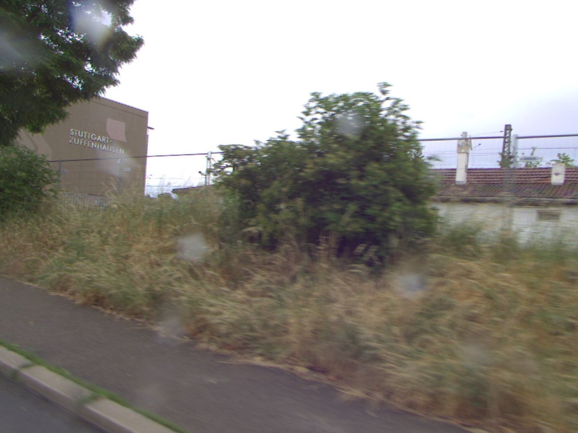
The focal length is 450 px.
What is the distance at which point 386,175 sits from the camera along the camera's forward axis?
256 inches

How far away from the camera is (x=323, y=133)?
670 centimetres

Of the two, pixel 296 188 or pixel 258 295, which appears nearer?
pixel 258 295

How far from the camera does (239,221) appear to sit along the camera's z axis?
774 cm

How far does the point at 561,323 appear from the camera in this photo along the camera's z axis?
4132mm

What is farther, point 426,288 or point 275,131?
point 275,131

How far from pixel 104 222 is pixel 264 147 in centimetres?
433

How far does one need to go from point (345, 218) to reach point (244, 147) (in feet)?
7.67

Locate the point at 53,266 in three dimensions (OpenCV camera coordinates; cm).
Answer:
(-387, 81, 774)

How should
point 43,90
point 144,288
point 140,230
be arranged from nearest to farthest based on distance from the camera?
point 144,288 → point 140,230 → point 43,90

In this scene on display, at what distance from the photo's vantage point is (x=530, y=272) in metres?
5.08

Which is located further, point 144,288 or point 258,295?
point 144,288

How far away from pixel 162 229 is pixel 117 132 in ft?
120

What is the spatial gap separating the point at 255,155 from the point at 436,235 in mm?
3333

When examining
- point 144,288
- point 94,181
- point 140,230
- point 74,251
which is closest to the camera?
point 144,288

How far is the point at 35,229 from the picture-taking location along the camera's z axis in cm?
904

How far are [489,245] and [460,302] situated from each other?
67.3 inches

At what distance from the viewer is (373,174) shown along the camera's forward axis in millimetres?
6190

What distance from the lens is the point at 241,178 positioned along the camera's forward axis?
26.0 ft

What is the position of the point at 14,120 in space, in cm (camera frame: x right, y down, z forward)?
(-1072, -360, 1888)

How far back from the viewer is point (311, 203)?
6984 millimetres

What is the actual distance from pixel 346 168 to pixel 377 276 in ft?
4.95

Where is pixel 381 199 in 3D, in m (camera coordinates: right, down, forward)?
(1.34, -0.24, 6.38)
